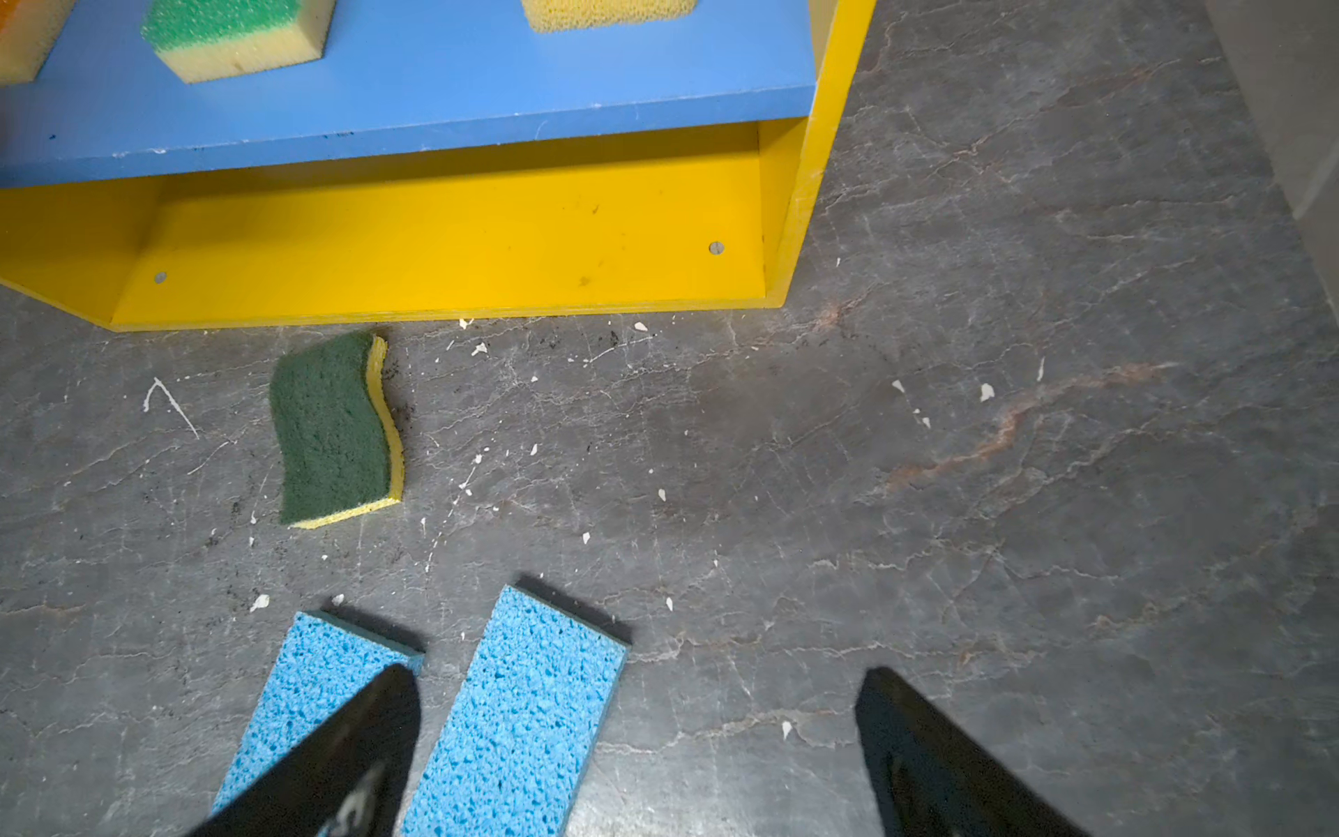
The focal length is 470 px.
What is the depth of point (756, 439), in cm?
28.0
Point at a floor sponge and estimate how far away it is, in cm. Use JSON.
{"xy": [341, 448], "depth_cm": 28.7}
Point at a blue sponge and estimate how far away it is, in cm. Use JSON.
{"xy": [499, 780], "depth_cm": 23.3}
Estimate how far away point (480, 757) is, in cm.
23.8
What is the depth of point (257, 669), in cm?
27.7
